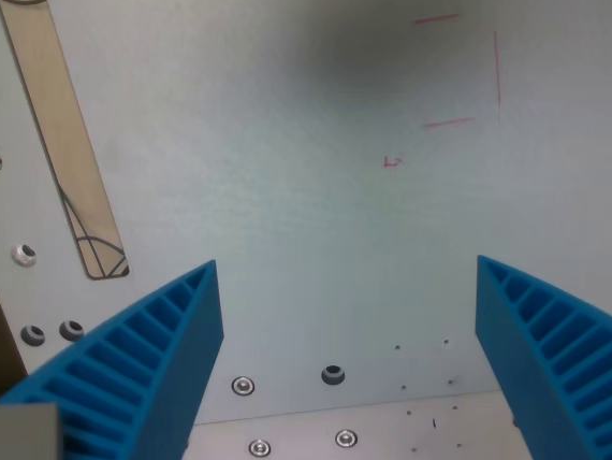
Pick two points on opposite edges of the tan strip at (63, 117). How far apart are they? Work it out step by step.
True size ≈ 3.7 cm
Endpoints: (38, 126), (81, 112)
Size in pixels = √((81 - 38)² + (126 - 112)²) = 45 px
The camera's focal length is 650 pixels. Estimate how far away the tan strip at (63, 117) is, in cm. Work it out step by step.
Depth = focal length × true size / size in pixels = 650 × 3.7 / 45 = 53.4 cm
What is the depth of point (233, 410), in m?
0.65
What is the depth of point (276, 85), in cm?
49.8
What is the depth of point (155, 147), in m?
0.52
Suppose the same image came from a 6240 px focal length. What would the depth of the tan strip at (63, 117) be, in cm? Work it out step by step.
Depth = focal length × true size / size in pixels = 6240 × 3.7 / 45 = 513.1 cm
